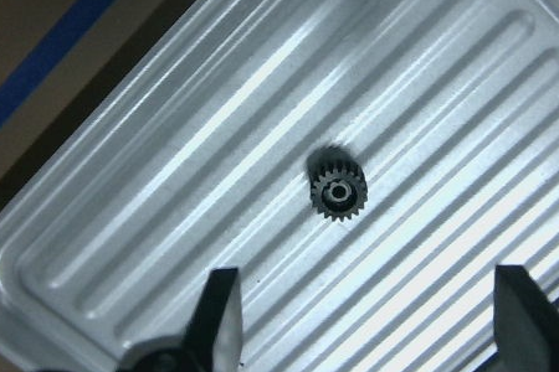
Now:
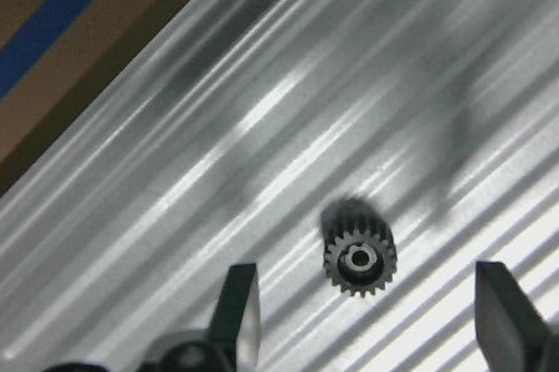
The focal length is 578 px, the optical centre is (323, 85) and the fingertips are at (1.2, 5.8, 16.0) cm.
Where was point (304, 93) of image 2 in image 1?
[291, 65]
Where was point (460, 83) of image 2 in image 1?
[413, 54]
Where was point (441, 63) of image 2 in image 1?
[397, 38]
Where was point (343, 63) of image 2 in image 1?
[321, 40]
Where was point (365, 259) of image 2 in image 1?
[343, 192]
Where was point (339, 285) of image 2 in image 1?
[323, 213]
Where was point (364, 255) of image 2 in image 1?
[342, 189]
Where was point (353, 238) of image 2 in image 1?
[333, 176]
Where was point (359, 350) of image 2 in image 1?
[340, 266]
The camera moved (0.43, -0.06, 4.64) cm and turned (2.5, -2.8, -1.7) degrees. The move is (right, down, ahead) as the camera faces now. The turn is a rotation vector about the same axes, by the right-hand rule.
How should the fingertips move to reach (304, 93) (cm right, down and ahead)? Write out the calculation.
In image 1: (291, 65)
Lens distortion: small
Without the rotation = (291, 65) rotated by (-2.5, 2.8, 1.7) degrees = (320, 90)
Parallax in x = 320 - 304 = 16 px
Pixels from centre = 320 - 323 = -3 px
Depth = (focal length * move right - pixels from centre * move ahead) / parallax = (578 * 0.43 - (-3) * 4.64) / 16 = (248.54 - (-13.92)) / 16 = 262.46 / 16 = 16.4 cm
Right of the camera = (x - centre x) * depth / focal length = (304 - 323) * 16.4 / 578 = -0.5 cm
Down from the camera = (y - centre y) * depth / focal length = (93 - 85) * 16.4 / 578 = 0.2 cm
Offset = (right, down, depth) - fingertips = (-0.5, 0.2, 16.4) - (1.2, 5.8, 16.0) = (-1.7, -5.6, 0.4) cm
Between the fingers? no
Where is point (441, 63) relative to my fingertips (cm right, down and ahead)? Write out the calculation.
In image 1: (397, 38)
Lens distortion: small
Without the rotation = (397, 38) rotated by (-2.5, 2.8, 1.7) degrees = (427, 66)
Parallax in x = 427 - 441 = -14 px
Pixels from centre = 427 - 323 = 104 px
Depth = (focal length * move right - pixels from centre * move ahead) / parallax = (578 * 0.43 - 104 * 4.64) / (-14) = (248.54 - 482.56) / (-14) = -234.02 / (-14) = 16.7 cm
Right of the camera = (x - centre x) * depth / focal length = (441 - 323) * 16.7 / 578 = 3.4 cm
Down from the camera = (y - centre y) * depth / focal length = (63 - 85) * 16.7 / 578 = -0.6 cm
Offset = (right, down, depth) - fingertips = (3.4, -0.6, 16.7) - (1.2, 5.8, 16.0) = (2.2, -6.4, 0.7) cm
Between the fingers? no
